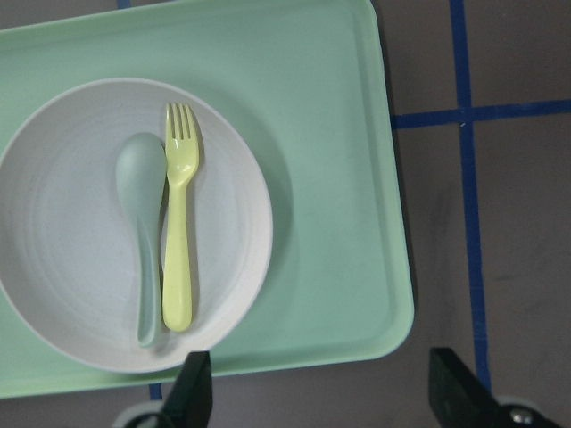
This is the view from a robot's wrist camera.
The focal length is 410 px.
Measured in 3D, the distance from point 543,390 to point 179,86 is 343 millimeters.
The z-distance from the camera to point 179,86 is 300 millimeters.
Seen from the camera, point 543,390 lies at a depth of 297 millimeters.
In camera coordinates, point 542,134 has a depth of 290 millimeters.
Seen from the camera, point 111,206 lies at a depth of 303 millimeters.
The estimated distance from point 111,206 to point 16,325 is 118 millimeters.
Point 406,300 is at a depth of 288 millimeters.
